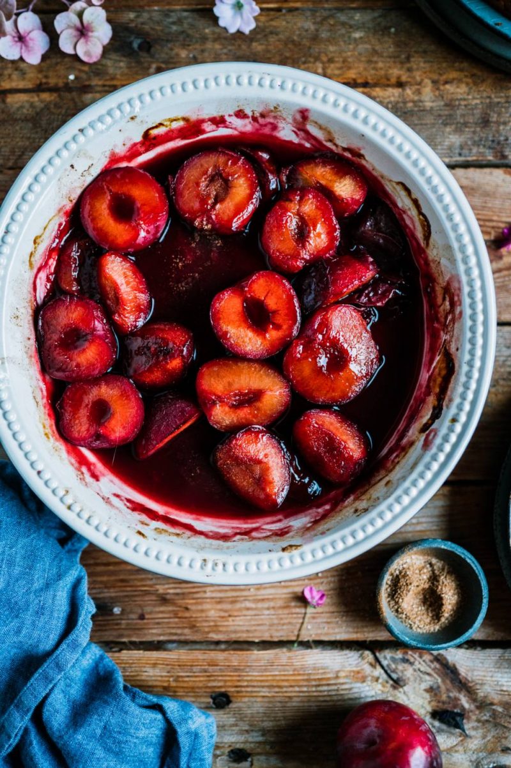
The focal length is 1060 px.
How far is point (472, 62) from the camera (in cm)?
65.5
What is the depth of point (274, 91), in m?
0.60
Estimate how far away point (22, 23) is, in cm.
64.3
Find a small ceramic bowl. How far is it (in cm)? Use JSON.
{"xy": [468, 603], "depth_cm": 64.6}
